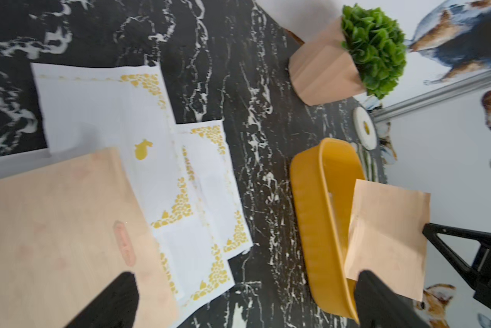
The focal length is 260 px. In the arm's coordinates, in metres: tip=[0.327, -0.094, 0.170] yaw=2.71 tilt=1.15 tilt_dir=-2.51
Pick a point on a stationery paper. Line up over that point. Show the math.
Stationery paper: at (200, 136)
Going straight down, the gripper lands at: (96, 279)
Offset right in the image ≈ 0.079 m
Offset up in the image ≈ 0.134 m
Image right, in the arm's axes = (cos(yaw), sin(yaw)) = (cos(2.71), sin(2.71)) = (-0.908, 0.418)
Image up, in the arm's axes = (-sin(yaw), cos(yaw)) = (-0.418, -0.908)
Move = offset right × image right + offset up × image up = 0.079 × (-0.908, 0.418) + 0.134 × (-0.418, -0.908) = (-0.128, -0.089) m
Target = tip + move = (0.327, -0.094) + (-0.128, -0.089) = (0.199, -0.183) m
Length of the move = √((-0.128)² + (-0.089)²) = 0.156 m
Lined up before the move (within 0.02 m)? 0.156 ≥ 0.02, so no
